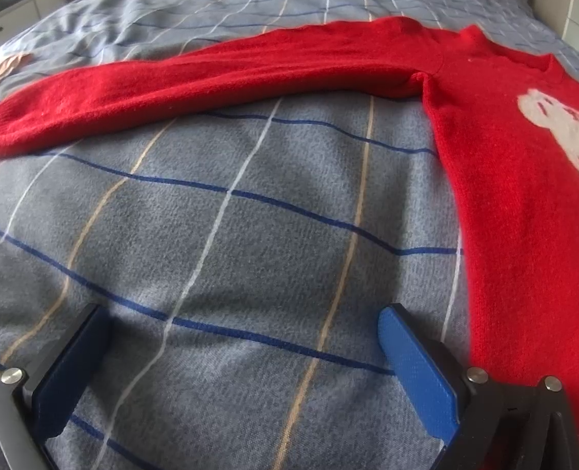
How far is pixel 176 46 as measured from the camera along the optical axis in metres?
0.210

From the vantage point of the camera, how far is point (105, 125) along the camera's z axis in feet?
0.458

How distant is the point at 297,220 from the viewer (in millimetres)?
110

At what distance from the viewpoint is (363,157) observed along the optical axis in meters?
0.132

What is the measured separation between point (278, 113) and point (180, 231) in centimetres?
8.2

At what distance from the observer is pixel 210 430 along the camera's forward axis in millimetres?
70

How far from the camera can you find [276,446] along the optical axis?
0.227 feet

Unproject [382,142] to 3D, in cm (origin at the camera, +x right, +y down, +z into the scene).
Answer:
(4.5, -4.2, 14.0)

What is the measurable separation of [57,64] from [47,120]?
14.0cm

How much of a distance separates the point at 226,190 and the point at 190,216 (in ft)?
0.057

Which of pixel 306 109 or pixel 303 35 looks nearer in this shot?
pixel 306 109

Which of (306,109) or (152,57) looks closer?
(306,109)

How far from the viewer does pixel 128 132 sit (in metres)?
0.140

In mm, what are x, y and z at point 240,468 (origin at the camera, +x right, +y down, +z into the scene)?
(-10, 61, 65)

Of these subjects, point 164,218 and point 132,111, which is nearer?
point 164,218

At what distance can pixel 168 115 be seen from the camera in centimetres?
14.7

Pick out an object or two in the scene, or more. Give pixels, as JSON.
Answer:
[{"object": "red sweater", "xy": [527, 196]}]

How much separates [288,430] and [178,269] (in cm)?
6.0
